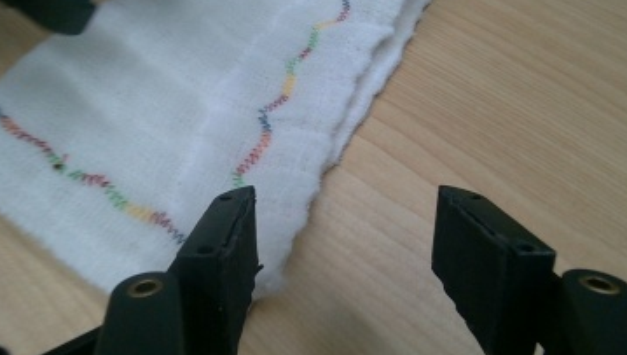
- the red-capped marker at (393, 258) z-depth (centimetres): not visible
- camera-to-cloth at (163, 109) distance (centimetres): 17.1
